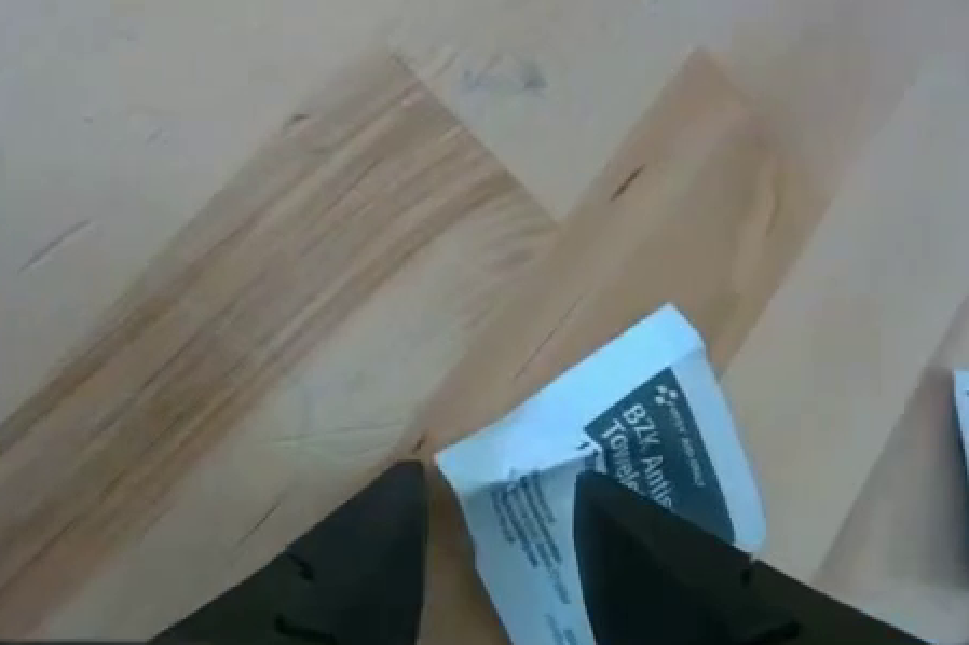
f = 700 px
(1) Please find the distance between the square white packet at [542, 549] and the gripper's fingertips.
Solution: Roughly 14 mm.
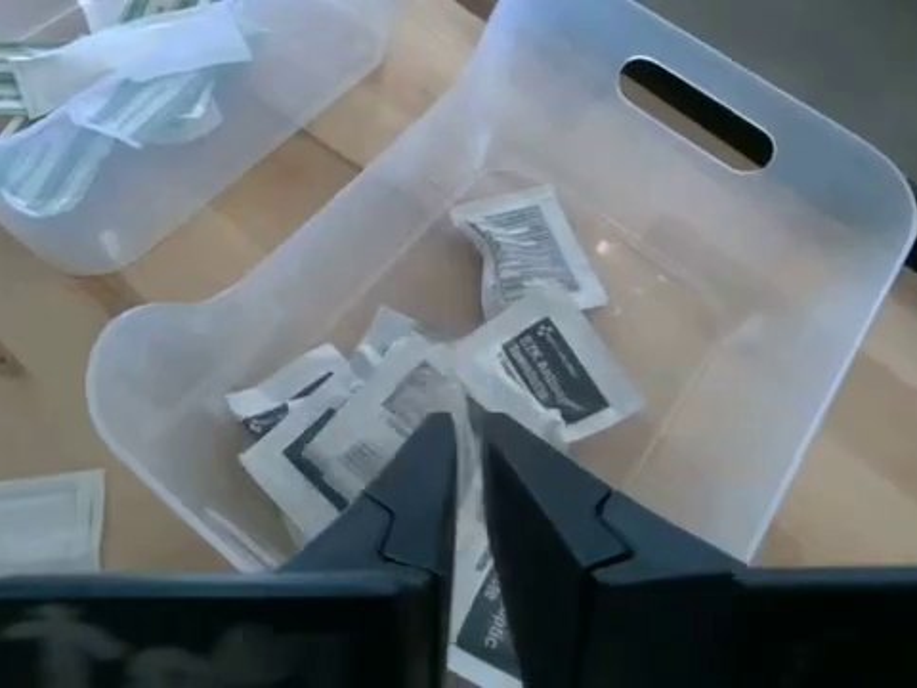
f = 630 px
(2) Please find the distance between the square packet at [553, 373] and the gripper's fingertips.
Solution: Roughly 100 mm.
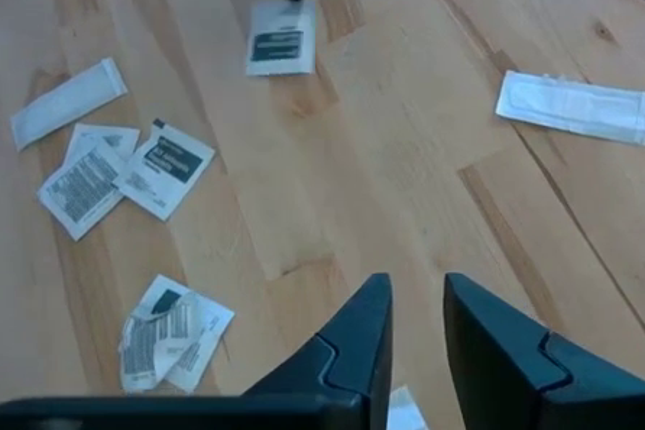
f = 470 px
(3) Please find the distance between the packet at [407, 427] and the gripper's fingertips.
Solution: Roughly 160 mm.
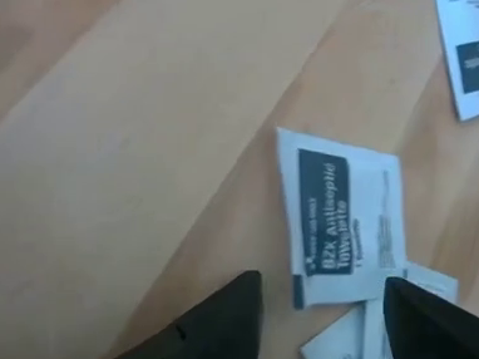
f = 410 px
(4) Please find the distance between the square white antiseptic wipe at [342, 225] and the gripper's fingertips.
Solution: Roughly 26 mm.
